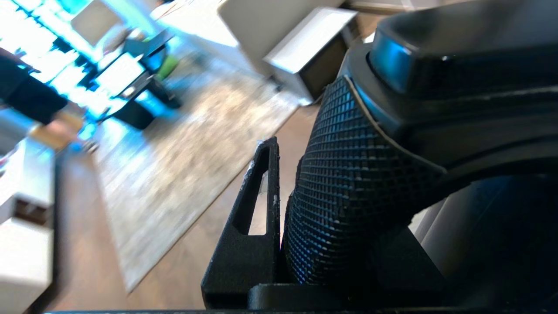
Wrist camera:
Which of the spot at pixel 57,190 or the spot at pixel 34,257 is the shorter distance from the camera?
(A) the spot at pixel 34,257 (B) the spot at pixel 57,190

(A) the spot at pixel 34,257

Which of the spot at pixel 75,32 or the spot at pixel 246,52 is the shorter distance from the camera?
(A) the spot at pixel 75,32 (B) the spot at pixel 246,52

(B) the spot at pixel 246,52

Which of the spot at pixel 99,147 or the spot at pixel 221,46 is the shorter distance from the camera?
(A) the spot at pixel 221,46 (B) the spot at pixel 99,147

(A) the spot at pixel 221,46

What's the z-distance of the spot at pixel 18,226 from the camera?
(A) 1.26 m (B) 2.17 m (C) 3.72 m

(B) 2.17 m

